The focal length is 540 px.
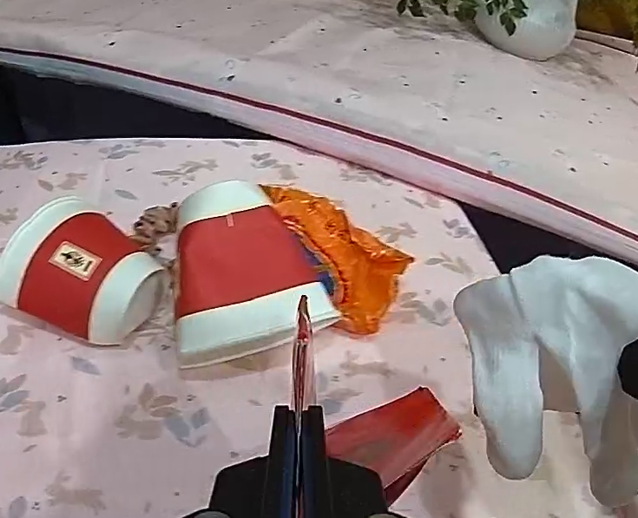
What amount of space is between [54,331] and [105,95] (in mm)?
327

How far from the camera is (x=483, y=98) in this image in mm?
544

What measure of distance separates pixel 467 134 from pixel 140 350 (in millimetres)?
325

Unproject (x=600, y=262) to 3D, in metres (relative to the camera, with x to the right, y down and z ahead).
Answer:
(0.102, 0.000, 0.174)

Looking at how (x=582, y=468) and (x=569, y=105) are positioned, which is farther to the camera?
(x=569, y=105)

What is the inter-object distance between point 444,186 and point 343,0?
0.479 meters

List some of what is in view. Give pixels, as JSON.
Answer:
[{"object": "orange wrapper", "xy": [341, 257]}]

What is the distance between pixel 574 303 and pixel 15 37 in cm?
62.4

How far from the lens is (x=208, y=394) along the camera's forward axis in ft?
0.856

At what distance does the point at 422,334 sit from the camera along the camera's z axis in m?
0.314

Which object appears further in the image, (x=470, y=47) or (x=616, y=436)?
(x=470, y=47)

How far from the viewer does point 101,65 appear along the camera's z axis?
1.587 ft

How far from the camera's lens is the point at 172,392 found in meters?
0.258

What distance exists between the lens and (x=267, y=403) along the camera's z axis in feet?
0.860

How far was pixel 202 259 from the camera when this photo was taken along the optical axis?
0.265m

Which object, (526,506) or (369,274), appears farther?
(369,274)

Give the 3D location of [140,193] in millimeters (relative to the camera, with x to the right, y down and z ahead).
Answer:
(-132, -50, 380)

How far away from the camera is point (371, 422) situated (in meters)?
0.151
